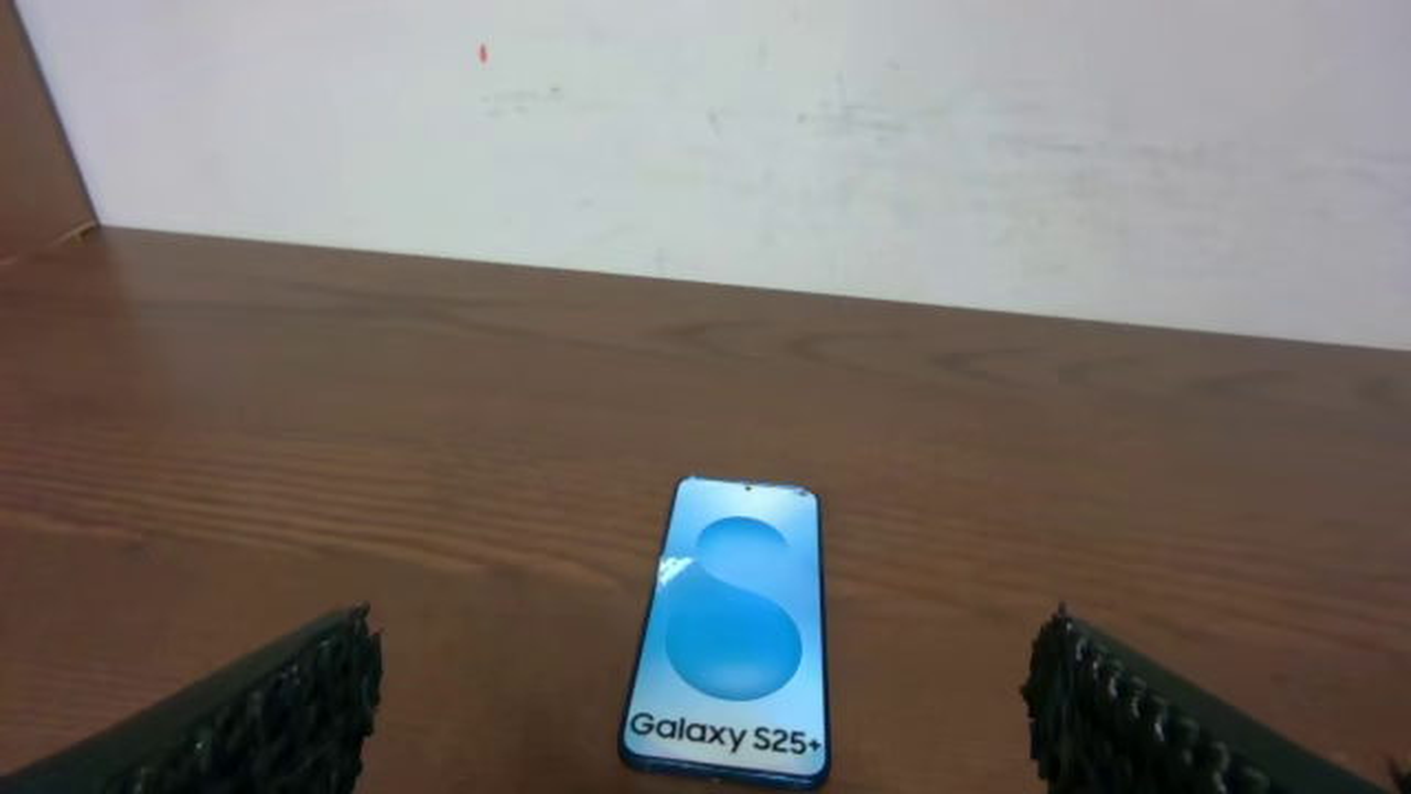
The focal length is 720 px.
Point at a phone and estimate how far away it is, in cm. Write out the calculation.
Location: (728, 695)
Endpoints: (643, 623), (826, 640)
Span in pixels = √((826 - 643)² + (640 - 623)²) = 184 px
Actual span ≈ 7.5 cm
Depth = focal length · actual span / span in pixels = 720 · 7.5 / 184 = 29.3 cm
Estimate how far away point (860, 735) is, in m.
0.267
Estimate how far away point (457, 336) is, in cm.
50.7
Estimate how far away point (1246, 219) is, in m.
0.572
